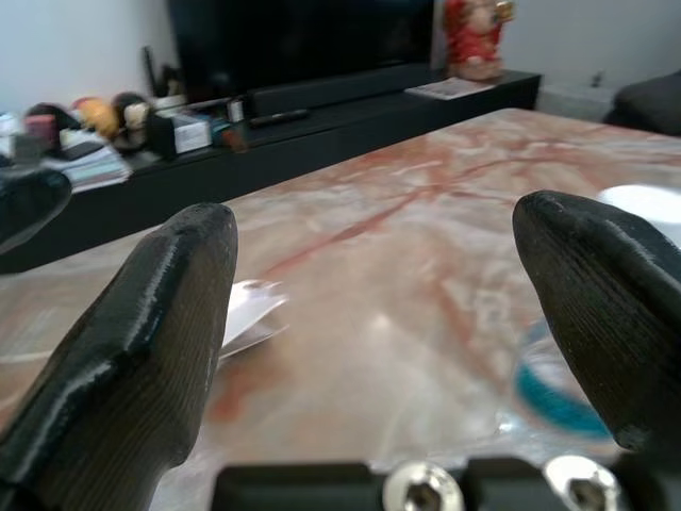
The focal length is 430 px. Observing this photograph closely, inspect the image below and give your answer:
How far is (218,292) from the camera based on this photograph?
0.275 ft

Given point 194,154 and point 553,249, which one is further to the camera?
point 194,154

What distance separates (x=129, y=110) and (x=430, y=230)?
1087mm

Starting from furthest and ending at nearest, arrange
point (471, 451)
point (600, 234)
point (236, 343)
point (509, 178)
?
point (509, 178) → point (236, 343) → point (471, 451) → point (600, 234)

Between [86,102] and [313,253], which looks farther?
[86,102]

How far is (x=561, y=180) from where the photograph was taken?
47.7cm

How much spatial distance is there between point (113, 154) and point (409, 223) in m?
0.79

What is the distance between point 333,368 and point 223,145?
3.054 feet

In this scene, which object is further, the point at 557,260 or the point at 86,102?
the point at 86,102

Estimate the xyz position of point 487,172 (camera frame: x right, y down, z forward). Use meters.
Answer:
(0.172, -0.092, 0.502)

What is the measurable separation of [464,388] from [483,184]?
292 millimetres

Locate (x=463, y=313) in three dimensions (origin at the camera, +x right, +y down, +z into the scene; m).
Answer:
(0.083, 0.041, 0.293)

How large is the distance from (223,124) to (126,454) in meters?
1.10

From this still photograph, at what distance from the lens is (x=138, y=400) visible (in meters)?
0.06

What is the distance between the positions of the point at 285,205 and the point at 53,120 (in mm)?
748

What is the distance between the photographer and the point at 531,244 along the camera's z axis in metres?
0.09

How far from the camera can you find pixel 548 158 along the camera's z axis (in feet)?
1.77

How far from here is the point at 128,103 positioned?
1.19m

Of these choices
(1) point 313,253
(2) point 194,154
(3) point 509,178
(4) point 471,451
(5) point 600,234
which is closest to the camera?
(5) point 600,234

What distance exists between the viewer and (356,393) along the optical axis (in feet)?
0.79

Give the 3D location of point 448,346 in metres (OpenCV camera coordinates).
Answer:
(0.067, 0.058, 0.267)

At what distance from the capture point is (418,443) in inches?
8.42

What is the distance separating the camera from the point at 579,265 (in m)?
0.07
